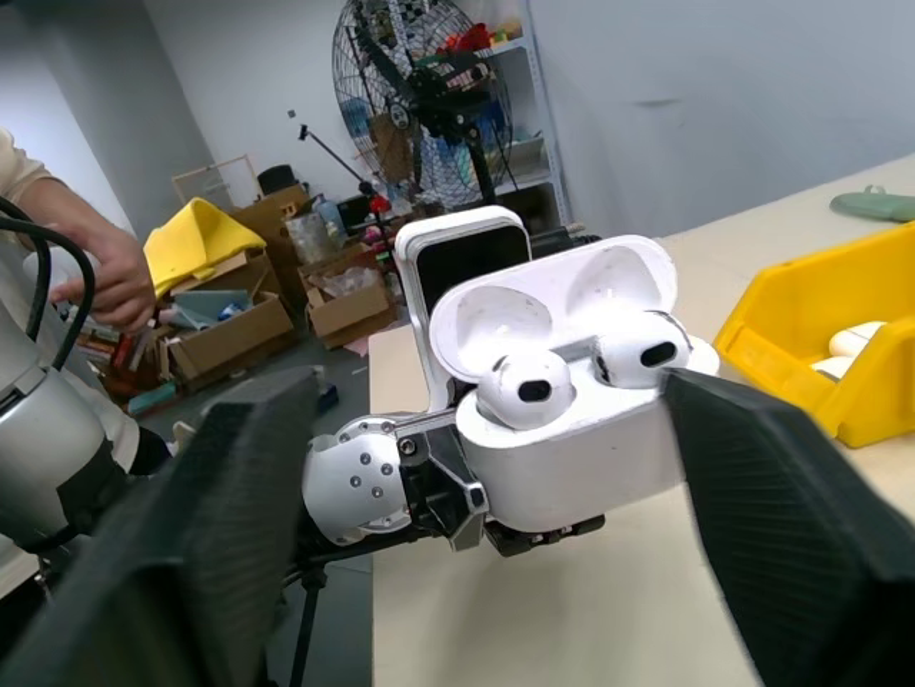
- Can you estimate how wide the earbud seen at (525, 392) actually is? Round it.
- 1in
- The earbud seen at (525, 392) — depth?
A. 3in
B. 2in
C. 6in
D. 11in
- C. 6in
